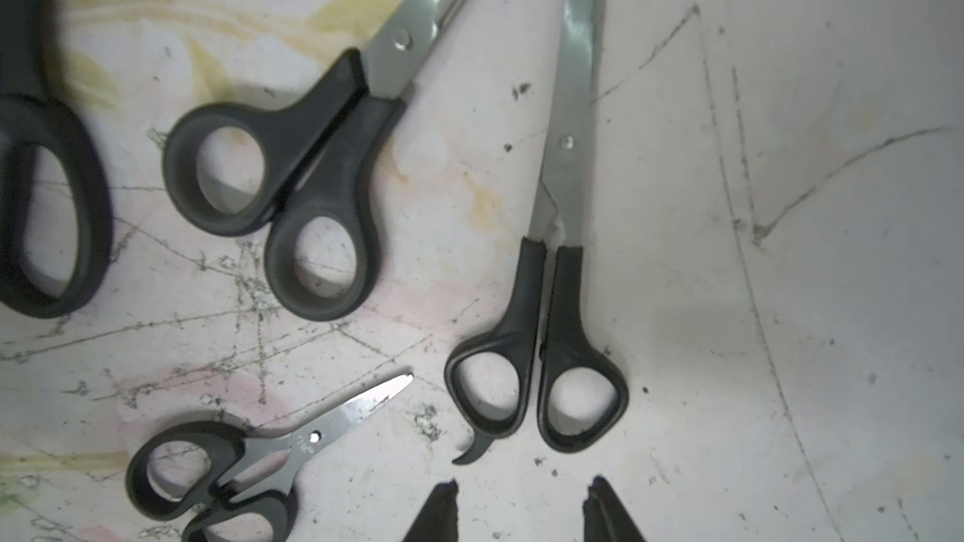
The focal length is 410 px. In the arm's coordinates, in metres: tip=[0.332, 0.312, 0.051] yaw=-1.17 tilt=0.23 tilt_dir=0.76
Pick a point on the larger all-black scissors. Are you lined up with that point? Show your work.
Larger all-black scissors: at (323, 137)
Going straight down, the gripper lands at: (527, 421)
Error right in the image ≈ -0.054 m
Error up in the image ≈ 0.078 m
Image right, in the arm's axes = (cos(yaw), sin(yaw)) = (cos(-1.17), sin(-1.17)) = (0.390, -0.921)
Image up, in the arm's axes = (-sin(yaw), cos(yaw)) = (0.921, 0.390)
Move = error right × image right + error up × image up = -0.054 × (0.390, -0.921) + 0.078 × (0.921, 0.390) = (0.051, 0.080) m
New position = tip + move = (0.332, 0.312) + (0.051, 0.080) = (0.383, 0.392) m
Length of the move = √(0.051² + 0.080²) = 0.095 m
Lined up (within 0.02 m)? 0.095 ≥ 0.02, so no
